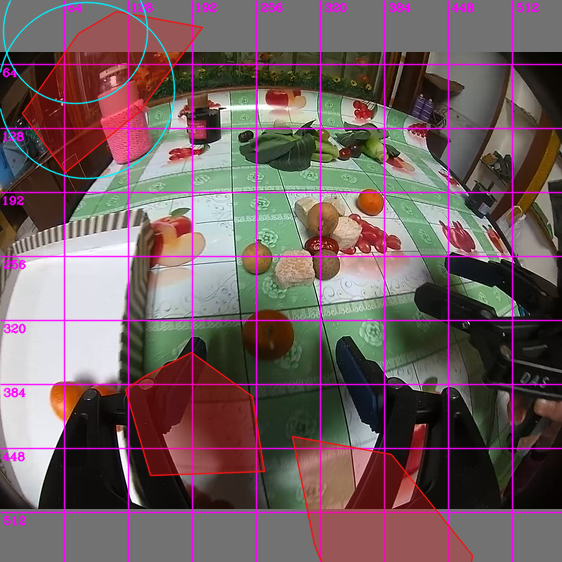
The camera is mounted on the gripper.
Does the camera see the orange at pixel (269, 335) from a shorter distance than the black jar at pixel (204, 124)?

yep

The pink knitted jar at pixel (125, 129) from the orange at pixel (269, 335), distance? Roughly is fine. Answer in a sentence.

I get 37 cm.

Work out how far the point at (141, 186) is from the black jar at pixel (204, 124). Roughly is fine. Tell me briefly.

Somewhere around 14 cm.

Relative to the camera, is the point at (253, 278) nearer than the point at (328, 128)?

yep

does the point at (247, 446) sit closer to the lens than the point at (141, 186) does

yep

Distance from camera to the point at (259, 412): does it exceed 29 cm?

nope

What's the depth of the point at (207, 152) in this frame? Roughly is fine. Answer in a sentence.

Its depth is about 28 cm.

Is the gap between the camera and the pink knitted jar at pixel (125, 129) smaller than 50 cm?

yep

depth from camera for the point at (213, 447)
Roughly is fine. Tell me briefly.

Roughly 10 cm.

